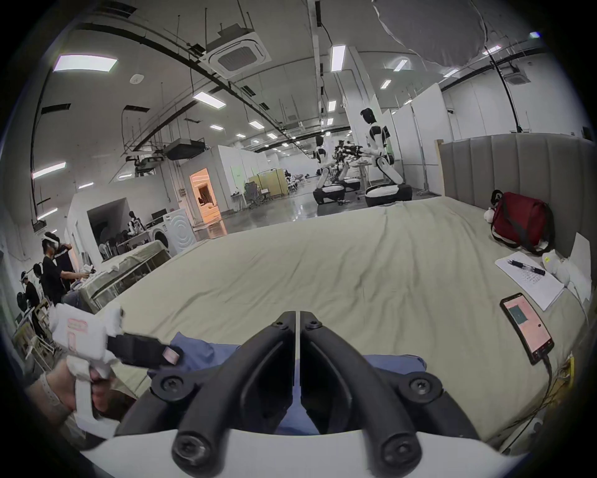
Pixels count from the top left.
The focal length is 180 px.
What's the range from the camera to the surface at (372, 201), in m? Its depth is about 2.347 m.
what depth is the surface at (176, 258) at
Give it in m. Roughly 1.085 m.
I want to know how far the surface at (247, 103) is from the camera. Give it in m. The camera is 4.339 m from the surface at (247, 103).
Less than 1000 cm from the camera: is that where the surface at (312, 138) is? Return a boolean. True
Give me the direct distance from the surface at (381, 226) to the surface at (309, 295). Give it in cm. Estimated: 48.0 cm.
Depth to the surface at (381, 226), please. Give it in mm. Maybe 702 mm.
